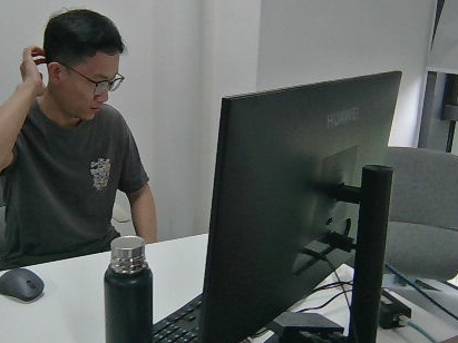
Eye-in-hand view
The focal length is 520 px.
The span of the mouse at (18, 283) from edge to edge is 67 millimetres.
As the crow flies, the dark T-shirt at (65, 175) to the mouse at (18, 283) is 468 millimetres.
